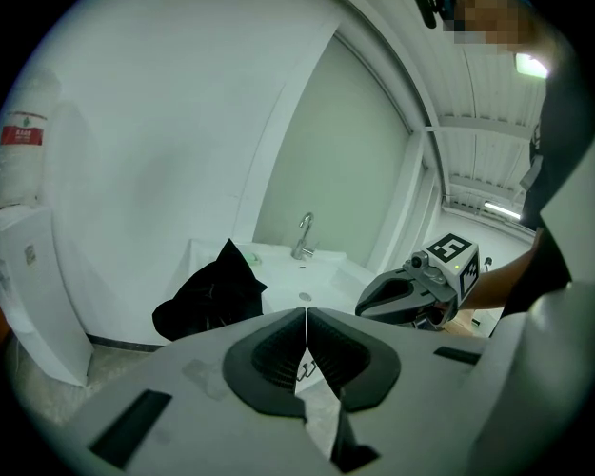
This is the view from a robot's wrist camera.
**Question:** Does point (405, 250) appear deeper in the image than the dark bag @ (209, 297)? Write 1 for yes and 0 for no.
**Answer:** 1

